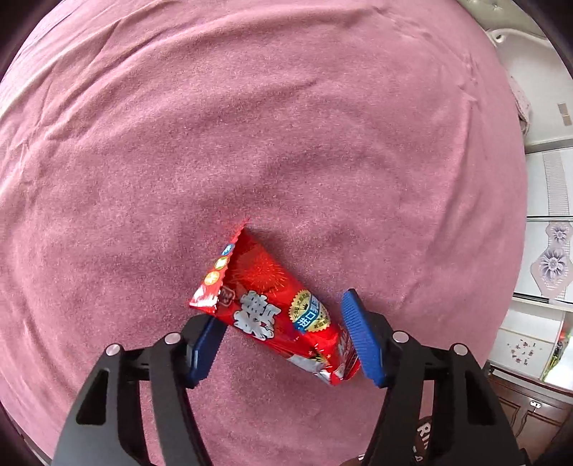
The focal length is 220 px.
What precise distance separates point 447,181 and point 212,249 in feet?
0.612

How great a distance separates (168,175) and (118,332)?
3.67 inches

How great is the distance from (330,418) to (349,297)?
109mm

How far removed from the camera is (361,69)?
0.124 metres

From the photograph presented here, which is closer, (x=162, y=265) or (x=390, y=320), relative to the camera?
(x=162, y=265)

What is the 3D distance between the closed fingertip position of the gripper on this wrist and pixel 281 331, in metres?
0.038

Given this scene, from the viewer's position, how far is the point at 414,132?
0.136 m

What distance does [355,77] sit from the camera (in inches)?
4.83

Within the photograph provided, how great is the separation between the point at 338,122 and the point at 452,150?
125mm

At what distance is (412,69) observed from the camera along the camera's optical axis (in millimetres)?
140

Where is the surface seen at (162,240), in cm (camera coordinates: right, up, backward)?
(-6.3, 0.0, -9.8)

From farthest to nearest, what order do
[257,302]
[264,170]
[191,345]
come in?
[264,170], [257,302], [191,345]

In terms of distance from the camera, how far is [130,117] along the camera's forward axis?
89mm

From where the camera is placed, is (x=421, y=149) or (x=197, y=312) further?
(x=421, y=149)

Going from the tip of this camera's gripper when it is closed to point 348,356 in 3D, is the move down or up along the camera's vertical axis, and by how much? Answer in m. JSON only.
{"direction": "down", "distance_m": 0.029}

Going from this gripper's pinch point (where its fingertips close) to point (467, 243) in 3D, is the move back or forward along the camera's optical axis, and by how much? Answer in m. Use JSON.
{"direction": "forward", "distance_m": 0.028}

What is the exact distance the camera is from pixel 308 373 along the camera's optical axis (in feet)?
0.392

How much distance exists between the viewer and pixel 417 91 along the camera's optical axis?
0.456 feet

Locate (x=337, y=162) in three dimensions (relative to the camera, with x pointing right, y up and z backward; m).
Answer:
(0.029, 0.045, -0.120)

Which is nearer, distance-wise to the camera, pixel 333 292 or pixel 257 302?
pixel 257 302

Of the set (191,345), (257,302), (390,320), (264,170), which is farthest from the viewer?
(390,320)

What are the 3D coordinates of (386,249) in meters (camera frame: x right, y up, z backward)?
(0.063, -0.006, -0.130)

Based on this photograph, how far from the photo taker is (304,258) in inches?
4.59

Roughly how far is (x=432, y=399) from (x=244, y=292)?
263mm

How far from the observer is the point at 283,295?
9.6 centimetres

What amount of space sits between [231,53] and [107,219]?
12.5cm

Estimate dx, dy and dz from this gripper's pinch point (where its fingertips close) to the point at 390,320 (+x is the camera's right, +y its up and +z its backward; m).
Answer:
(0.072, -0.021, -0.003)
